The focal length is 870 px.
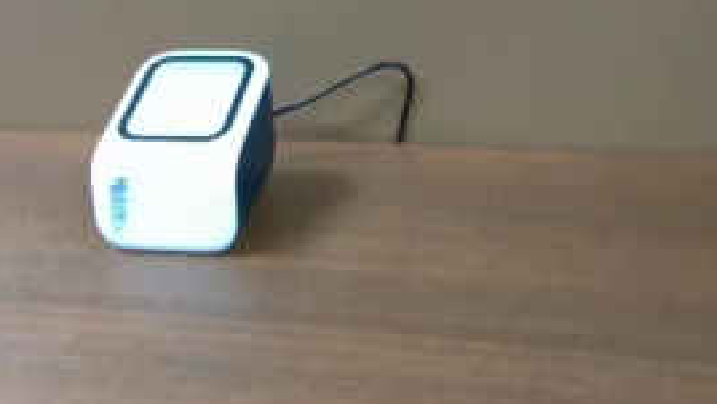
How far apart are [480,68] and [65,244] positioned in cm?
29.7

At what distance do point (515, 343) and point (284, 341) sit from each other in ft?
0.372

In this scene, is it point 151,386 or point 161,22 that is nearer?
point 151,386

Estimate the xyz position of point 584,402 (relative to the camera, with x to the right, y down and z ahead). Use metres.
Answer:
(0.100, 0.088, 0.379)

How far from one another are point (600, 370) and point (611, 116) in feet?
0.831

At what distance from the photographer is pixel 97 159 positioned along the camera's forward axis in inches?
20.16

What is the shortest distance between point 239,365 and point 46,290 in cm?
14.0

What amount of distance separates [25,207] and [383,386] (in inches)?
12.27

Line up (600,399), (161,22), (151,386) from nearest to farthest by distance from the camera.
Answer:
(600,399) → (151,386) → (161,22)

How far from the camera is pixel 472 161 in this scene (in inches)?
23.70

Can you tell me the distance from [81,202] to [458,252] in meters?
0.259

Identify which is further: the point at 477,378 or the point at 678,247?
the point at 678,247

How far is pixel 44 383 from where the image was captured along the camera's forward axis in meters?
0.422

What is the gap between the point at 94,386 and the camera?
41.7 centimetres

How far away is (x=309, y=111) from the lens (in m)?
0.653

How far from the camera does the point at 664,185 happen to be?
0.553 m

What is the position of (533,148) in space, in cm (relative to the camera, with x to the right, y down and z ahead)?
(12.8, -3.9, 62.1)

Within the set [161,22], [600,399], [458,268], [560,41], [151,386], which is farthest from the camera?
[161,22]

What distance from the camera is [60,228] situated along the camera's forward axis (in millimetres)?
560

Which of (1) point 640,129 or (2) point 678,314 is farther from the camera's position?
(1) point 640,129

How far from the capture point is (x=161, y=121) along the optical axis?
52.4cm

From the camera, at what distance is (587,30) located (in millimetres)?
575

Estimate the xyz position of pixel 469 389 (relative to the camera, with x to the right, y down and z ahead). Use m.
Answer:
(0.051, 0.084, 0.393)
